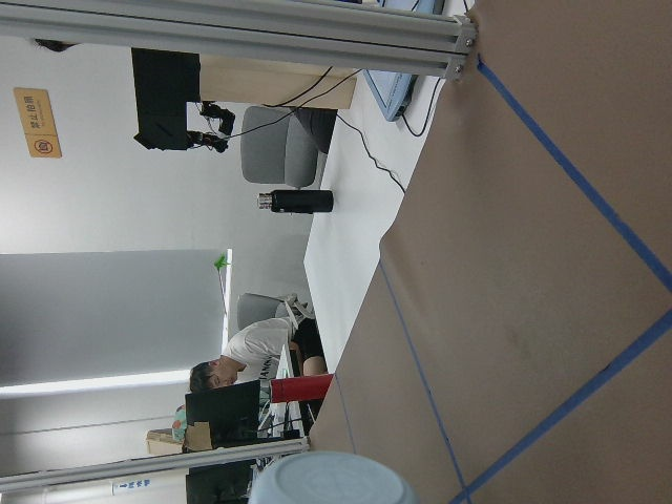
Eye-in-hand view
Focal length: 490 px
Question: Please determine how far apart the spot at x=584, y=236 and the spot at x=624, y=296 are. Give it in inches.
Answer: Around 2.5 in

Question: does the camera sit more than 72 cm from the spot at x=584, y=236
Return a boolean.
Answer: False

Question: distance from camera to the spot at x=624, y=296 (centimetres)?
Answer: Around 38.6 cm

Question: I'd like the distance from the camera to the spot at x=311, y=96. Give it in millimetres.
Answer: Around 1289 mm

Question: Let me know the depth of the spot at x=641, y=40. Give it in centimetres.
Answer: Around 36.5 cm

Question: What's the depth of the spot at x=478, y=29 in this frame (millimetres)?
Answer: Around 558 mm

